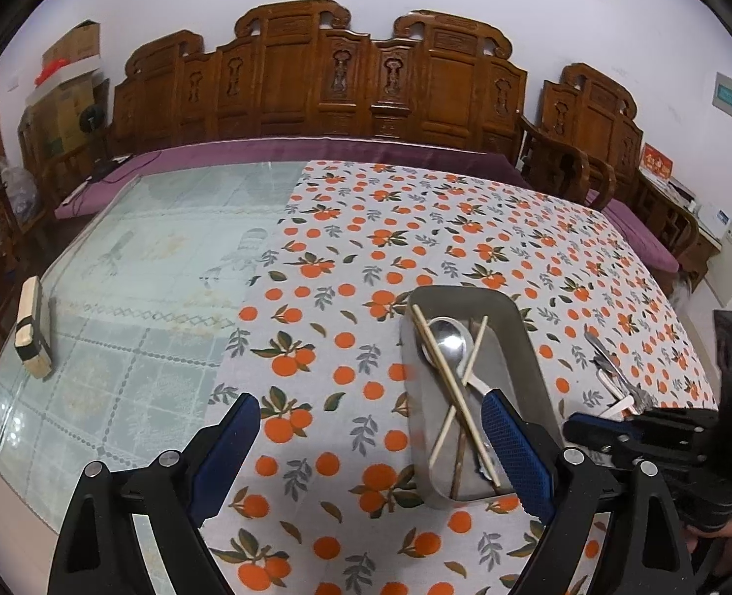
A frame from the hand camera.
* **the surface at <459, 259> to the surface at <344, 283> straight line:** 178 mm.
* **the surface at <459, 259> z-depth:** 432 mm.
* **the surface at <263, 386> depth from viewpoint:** 271 mm.
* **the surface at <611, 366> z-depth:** 304 mm.
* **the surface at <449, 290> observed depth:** 309 mm.
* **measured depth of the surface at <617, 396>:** 271 mm.
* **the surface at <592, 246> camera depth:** 526 mm.
